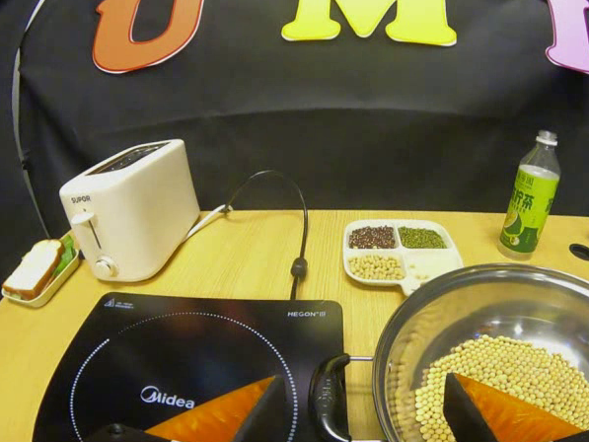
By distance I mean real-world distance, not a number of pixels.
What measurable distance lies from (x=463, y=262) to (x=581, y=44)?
632 mm

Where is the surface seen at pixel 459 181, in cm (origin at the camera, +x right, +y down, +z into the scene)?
(33.0, -10.0, 57.6)

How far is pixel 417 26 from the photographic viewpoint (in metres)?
0.461

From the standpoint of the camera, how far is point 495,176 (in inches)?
21.66

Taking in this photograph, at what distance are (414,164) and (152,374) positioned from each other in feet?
1.906

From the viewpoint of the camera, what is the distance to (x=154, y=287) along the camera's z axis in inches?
14.85

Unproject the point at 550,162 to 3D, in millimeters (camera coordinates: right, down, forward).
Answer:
(303, -93, 287)

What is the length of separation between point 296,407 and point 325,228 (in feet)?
1.148

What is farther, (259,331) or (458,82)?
(458,82)

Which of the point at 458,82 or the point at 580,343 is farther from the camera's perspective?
the point at 458,82

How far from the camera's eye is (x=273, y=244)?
461mm

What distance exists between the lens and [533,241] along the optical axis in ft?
1.088

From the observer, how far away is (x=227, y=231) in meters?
0.509

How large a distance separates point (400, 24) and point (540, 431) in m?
0.659

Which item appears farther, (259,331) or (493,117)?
(493,117)

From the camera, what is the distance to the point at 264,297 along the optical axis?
347 millimetres

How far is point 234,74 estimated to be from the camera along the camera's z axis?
0.547 metres

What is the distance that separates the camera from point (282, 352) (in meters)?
0.217

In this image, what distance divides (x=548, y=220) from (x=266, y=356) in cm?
54.8

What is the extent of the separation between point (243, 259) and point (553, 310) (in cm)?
37.9

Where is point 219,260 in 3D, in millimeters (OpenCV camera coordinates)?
(-106, 60, 427)
